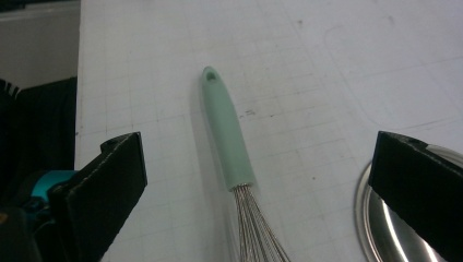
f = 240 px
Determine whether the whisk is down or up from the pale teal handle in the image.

down

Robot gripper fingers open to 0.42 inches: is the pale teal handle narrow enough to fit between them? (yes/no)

No

